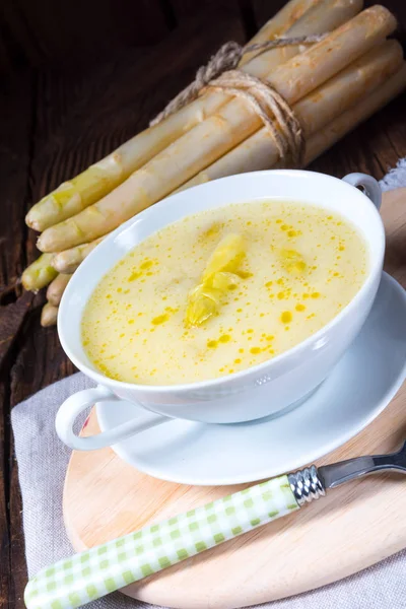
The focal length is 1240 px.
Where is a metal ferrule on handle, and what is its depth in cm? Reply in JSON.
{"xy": [307, 485], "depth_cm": 39.6}
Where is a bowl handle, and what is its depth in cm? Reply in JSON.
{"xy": [104, 436], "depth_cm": 42.0}
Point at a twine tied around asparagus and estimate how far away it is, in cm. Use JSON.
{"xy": [250, 92], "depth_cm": 62.0}
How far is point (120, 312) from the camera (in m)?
0.45
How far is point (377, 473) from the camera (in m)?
0.40
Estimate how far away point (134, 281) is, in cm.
46.7
